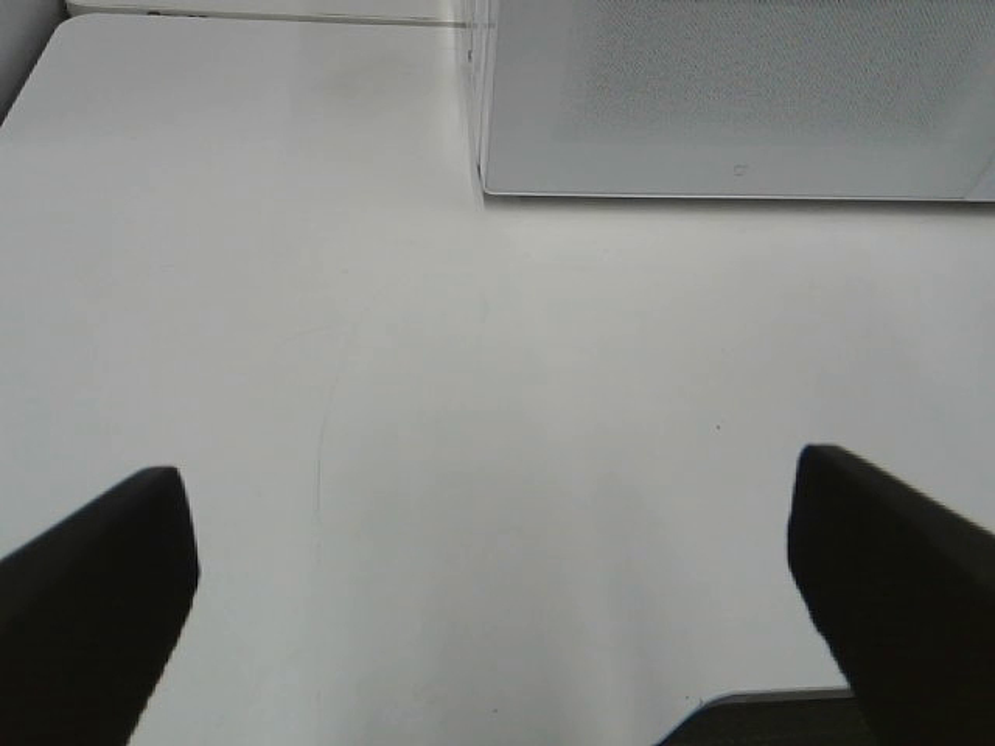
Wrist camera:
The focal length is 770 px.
Input: Check the wrist cam and decide if the hand goes up or down to aim at the microwave located at (731, 94).
Output: Up
Input: How far in the gripper's pointing direction does the microwave located at (731, 94) lie beyond the fingertips, in centimeters?
Output: 40.5 cm
Input: For alignment with the microwave located at (731, 94), would you move the gripper left or right?
Output: Right
